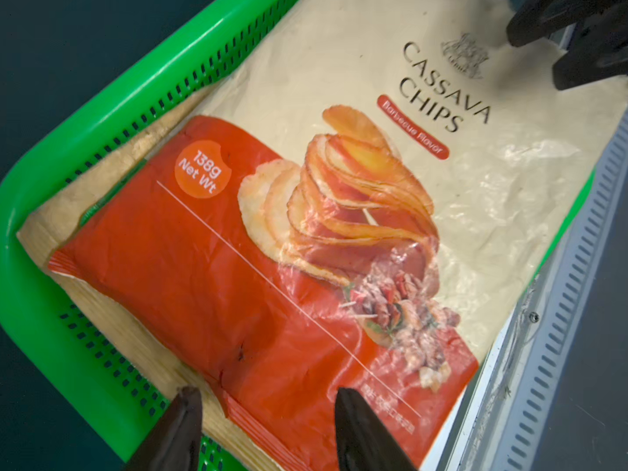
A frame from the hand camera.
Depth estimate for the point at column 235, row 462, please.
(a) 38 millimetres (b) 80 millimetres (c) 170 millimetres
c
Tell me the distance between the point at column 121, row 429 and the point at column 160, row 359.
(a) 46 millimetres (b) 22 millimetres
a
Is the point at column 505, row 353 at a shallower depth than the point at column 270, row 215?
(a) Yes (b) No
b
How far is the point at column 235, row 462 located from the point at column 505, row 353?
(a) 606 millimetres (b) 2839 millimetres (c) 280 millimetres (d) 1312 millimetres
c
